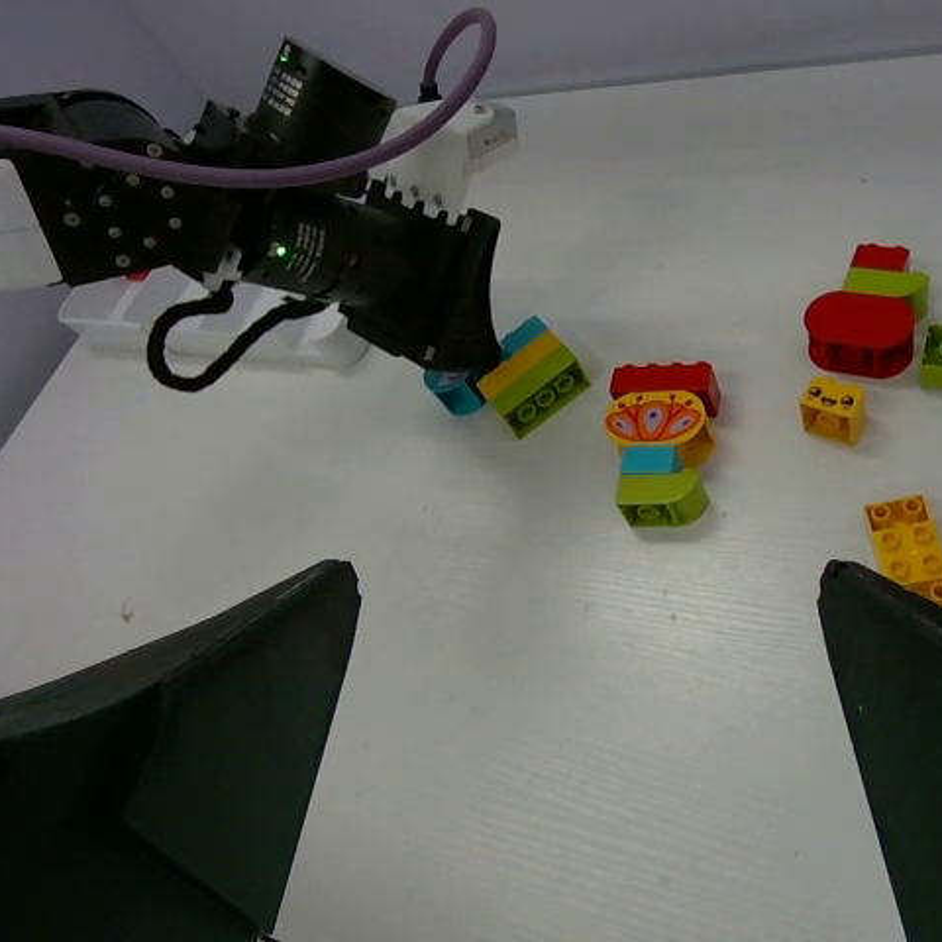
- Does the distance from the fingertips to the blue brick at <658, 460>, in a straight line, come to at most 10 centimeters? (yes/no)
= No
- Would you say the small yellow face cube at <833, 407> is to the left of my fingertips? (yes/no)
= No
